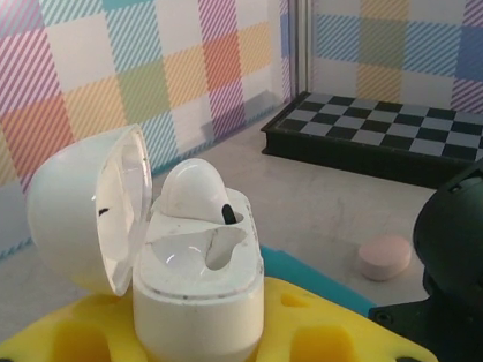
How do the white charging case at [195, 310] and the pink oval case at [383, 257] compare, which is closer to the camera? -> the white charging case
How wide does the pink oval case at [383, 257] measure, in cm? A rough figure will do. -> approx. 6 cm
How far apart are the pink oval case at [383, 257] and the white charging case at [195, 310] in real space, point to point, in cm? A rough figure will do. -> approx. 45 cm
